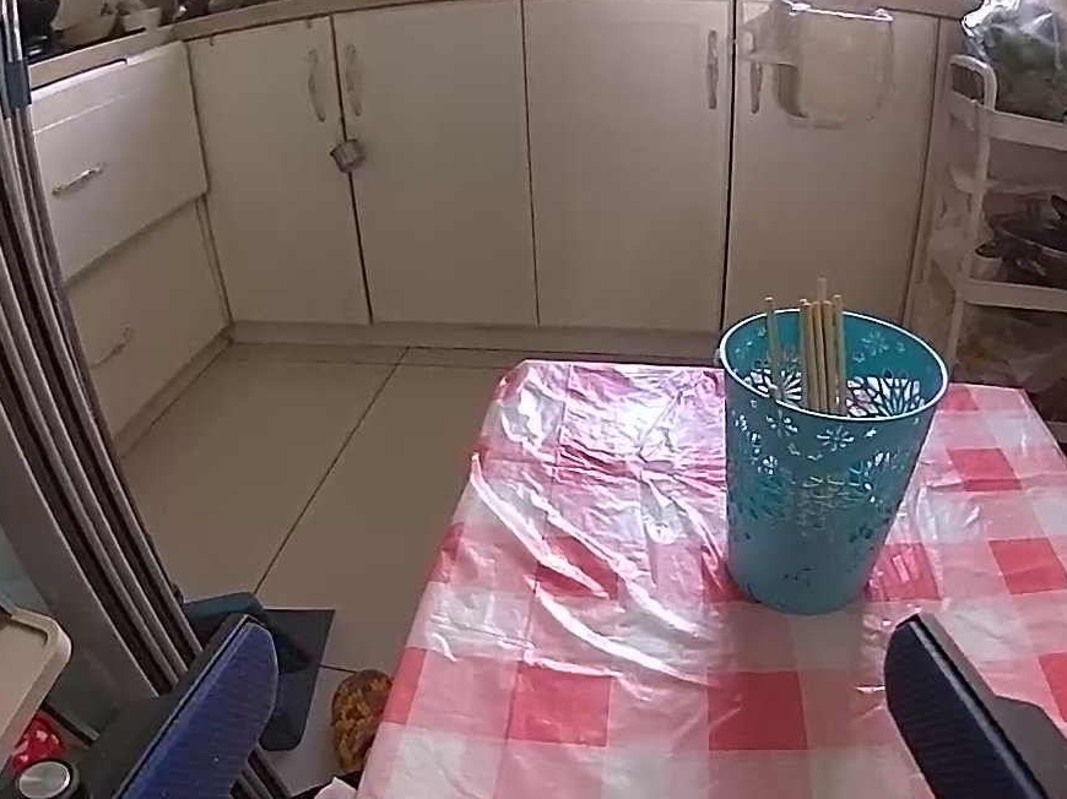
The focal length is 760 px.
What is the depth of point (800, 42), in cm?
103.9
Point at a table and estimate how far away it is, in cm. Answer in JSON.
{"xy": [779, 754], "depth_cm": 36.5}
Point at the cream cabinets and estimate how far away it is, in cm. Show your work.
Location: (619, 153)
Edges: (530, 161), (727, 164)
Size in the image = √((727 − 530)² + (164 − 161)²) = 197 px
Physical size ≈ 36.2 cm
Depth = focal length × physical size / size in the image = 760 × 36.2 / 197 = 139.7 cm
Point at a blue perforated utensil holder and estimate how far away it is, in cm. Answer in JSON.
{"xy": [828, 460], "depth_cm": 37.7}
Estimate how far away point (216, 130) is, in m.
1.369
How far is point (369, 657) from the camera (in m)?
0.950
